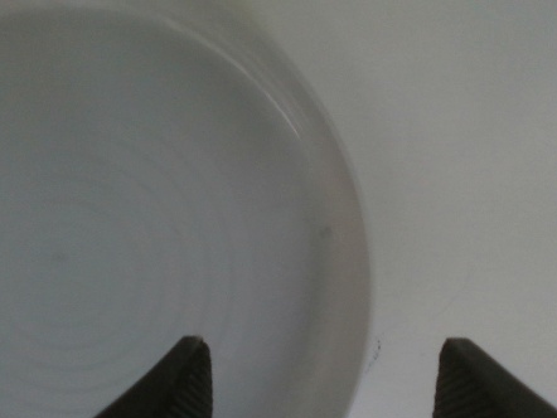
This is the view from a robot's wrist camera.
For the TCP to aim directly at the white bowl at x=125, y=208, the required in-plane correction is 58 millimeters left and 15 millimeters up.
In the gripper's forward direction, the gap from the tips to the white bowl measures 66 millimeters.
